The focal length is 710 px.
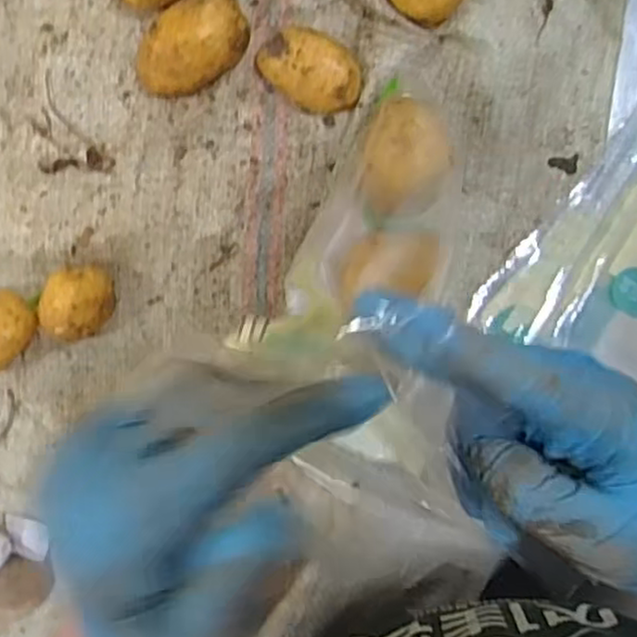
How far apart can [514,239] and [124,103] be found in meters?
0.28

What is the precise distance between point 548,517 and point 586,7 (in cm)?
37.6

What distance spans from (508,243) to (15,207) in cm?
34.1

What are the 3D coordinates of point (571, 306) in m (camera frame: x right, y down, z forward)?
(0.178, -0.009, 0.506)

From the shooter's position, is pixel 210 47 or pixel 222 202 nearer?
pixel 210 47

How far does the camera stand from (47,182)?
0.48 m

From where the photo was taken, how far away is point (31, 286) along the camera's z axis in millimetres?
487

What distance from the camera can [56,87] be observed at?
0.46 metres

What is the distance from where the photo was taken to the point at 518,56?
46.3cm

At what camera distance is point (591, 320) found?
50.9 cm

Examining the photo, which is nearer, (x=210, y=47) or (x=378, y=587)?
(x=210, y=47)

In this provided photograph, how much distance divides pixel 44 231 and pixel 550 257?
350 millimetres

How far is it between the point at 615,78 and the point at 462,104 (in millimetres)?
105

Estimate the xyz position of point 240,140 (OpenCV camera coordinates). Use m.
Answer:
(-0.053, -0.122, 0.481)

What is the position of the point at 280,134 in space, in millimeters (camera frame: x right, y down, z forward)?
(-26, -126, 481)

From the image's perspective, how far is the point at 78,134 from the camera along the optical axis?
46.7 cm

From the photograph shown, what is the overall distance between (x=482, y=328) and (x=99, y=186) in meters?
0.28

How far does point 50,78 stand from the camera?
46.1 cm

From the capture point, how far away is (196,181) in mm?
482

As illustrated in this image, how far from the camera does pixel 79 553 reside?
19.1 cm
